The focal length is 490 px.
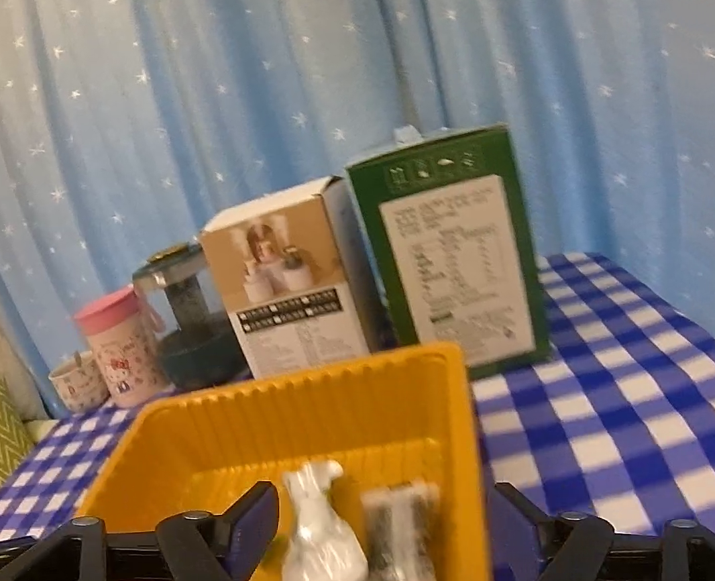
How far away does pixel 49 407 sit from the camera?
1238 mm

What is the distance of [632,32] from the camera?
1.760 feet

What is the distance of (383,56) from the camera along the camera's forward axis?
0.625 m

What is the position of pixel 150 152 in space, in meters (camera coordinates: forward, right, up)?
(0.816, -0.363, 0.254)

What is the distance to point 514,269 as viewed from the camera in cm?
38.8

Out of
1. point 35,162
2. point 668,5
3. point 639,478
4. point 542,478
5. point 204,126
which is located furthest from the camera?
point 35,162

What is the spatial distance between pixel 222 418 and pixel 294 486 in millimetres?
100

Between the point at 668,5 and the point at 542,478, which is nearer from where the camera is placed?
the point at 542,478

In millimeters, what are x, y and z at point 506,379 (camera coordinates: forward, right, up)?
(406, 125, -73)

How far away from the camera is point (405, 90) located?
0.657 metres

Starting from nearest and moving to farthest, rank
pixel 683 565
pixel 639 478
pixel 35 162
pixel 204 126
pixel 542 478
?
pixel 683 565
pixel 639 478
pixel 542 478
pixel 204 126
pixel 35 162

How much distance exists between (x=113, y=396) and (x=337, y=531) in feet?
1.553

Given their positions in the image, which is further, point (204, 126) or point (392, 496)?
point (204, 126)

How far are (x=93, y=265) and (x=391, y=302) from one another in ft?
2.688

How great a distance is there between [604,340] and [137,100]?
805 millimetres

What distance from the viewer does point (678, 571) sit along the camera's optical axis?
0.190 ft

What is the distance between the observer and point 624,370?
363 mm

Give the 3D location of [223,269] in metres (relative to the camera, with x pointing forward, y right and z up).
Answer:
(0.497, -0.135, 0.024)

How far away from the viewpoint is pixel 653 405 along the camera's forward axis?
311 mm

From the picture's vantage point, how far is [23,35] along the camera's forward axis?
0.793 m

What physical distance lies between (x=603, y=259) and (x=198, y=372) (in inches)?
20.58

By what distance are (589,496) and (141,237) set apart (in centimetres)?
88.2

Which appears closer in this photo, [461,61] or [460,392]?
[460,392]
